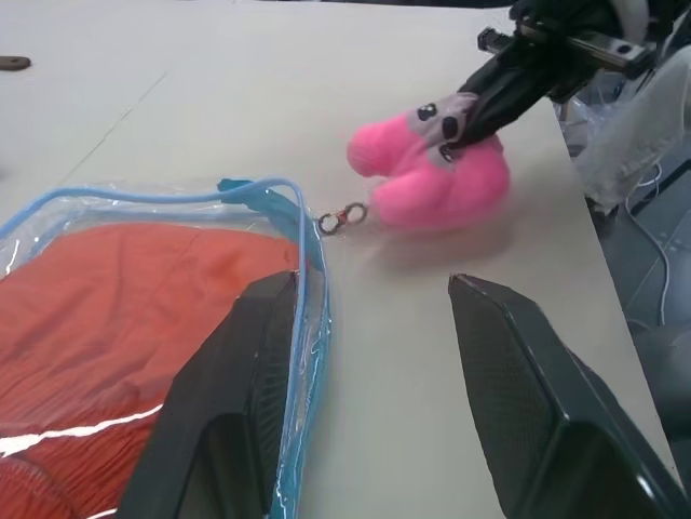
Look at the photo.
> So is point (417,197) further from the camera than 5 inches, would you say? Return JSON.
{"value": true}
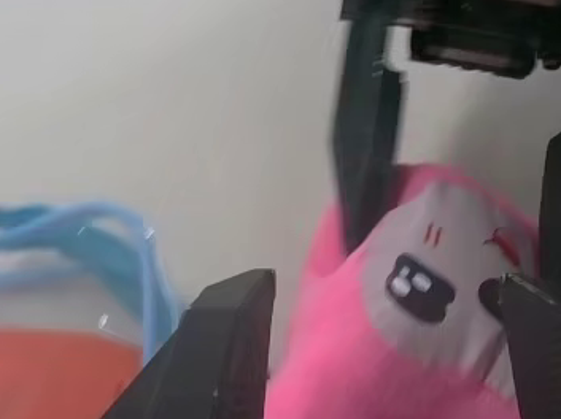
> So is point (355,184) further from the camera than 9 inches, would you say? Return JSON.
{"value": false}
